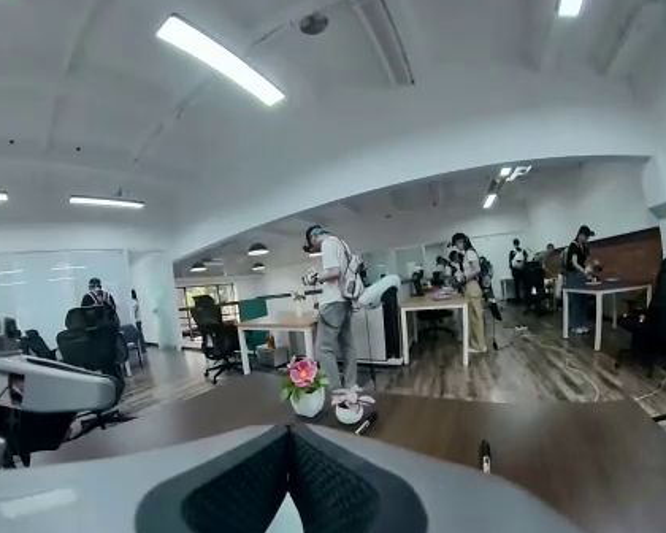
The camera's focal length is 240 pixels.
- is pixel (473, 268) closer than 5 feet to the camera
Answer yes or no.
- no
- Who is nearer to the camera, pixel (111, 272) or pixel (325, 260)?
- pixel (325, 260)
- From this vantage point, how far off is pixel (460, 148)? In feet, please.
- ~7.9 feet
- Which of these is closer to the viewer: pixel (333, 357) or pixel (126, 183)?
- pixel (333, 357)
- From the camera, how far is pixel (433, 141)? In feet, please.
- ~8.3 feet
